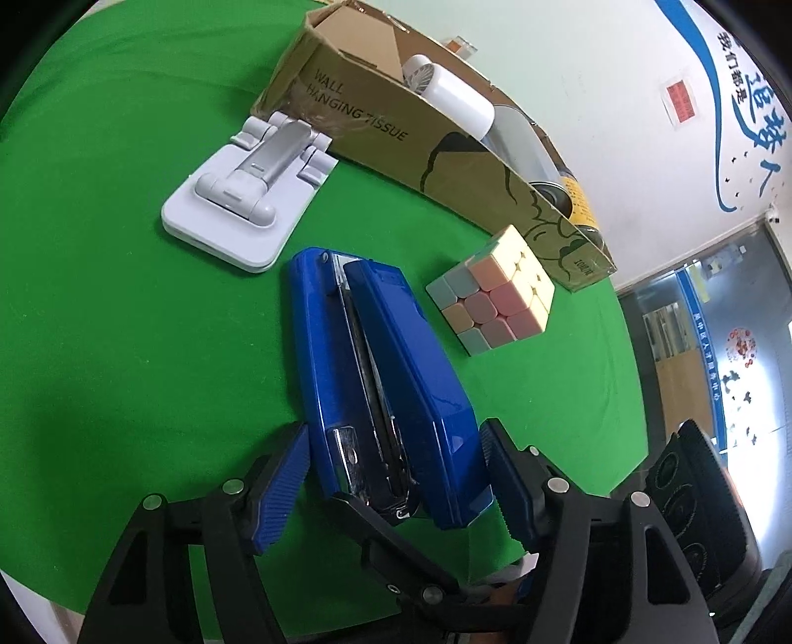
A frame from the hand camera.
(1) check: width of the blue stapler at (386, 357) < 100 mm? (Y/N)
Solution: Y
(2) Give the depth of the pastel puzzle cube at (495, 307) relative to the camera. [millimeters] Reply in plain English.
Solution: Along the camera's viewing axis, the pastel puzzle cube at (495, 307) is 186 mm out.
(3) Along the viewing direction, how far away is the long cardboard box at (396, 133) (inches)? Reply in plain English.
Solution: The depth of the long cardboard box at (396, 133) is 7.1 in.
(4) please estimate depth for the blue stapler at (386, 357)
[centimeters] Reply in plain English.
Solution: The camera is separated from the blue stapler at (386, 357) by 12.9 cm.
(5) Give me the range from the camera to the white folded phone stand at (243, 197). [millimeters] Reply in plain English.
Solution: The z-distance from the camera to the white folded phone stand at (243, 197) is 130 mm.
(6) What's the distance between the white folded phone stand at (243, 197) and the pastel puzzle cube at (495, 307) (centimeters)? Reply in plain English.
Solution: The actual distance between the white folded phone stand at (243, 197) and the pastel puzzle cube at (495, 307) is close to 16.1 cm.
